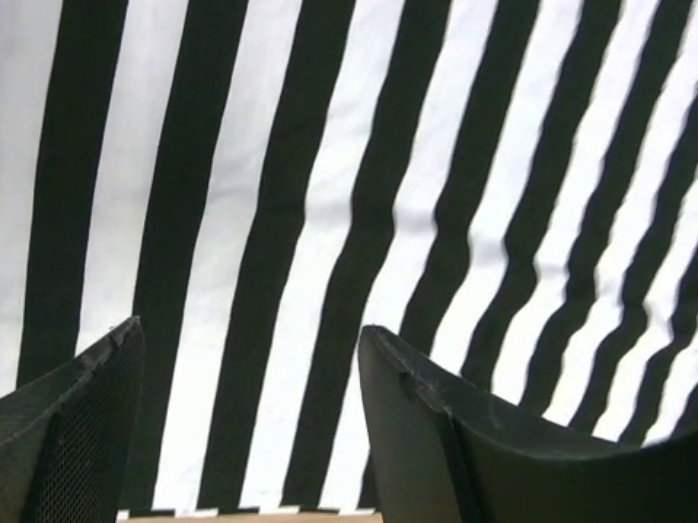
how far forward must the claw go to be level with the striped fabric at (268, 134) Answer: 3.5 inches
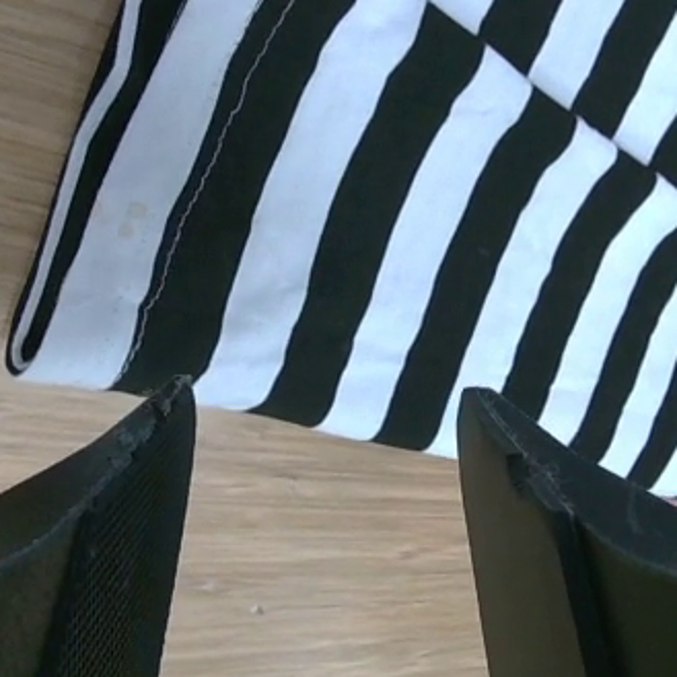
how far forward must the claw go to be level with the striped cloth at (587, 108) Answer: 3.8 inches
